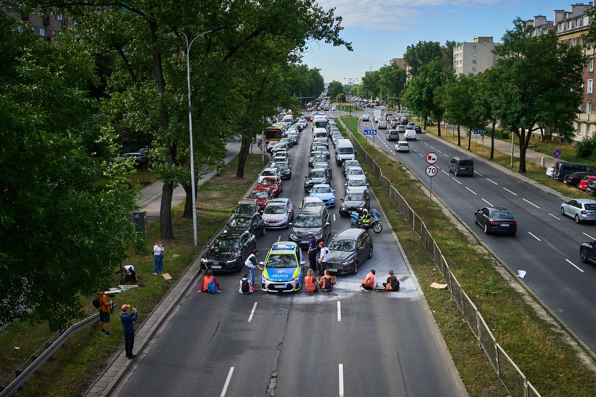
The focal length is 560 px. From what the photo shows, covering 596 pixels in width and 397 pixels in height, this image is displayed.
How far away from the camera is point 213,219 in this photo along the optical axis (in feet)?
113

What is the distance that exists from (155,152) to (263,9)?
888cm

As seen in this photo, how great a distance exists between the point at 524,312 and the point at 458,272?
4.41 metres

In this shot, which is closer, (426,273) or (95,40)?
(426,273)

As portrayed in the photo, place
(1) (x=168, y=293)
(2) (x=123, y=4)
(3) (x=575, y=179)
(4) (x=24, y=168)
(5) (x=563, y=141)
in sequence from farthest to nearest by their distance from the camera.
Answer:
(5) (x=563, y=141) → (3) (x=575, y=179) → (2) (x=123, y=4) → (1) (x=168, y=293) → (4) (x=24, y=168)

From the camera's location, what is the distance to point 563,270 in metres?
23.8

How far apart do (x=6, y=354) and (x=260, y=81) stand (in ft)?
126

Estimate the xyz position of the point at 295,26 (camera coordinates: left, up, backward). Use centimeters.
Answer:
(12, 847, -2730)

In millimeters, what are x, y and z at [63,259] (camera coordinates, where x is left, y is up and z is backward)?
(5064, -1319, -12003)

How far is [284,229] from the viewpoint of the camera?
32.4m

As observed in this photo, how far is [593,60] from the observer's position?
64.5 metres

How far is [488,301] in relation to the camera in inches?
757

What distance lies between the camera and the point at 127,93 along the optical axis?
28213 mm

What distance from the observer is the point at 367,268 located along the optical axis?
24375mm

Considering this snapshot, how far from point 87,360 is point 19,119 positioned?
7445mm

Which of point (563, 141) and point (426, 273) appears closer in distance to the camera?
point (426, 273)

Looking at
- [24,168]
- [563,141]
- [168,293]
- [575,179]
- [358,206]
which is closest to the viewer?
[24,168]

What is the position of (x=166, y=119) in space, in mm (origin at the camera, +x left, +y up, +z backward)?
(6784, 4088, -28633)

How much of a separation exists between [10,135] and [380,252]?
19.0 meters

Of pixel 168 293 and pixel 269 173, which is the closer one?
pixel 168 293

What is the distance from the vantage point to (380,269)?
2408 centimetres

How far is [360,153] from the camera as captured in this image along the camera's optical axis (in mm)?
64090

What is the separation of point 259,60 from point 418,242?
43.9 feet
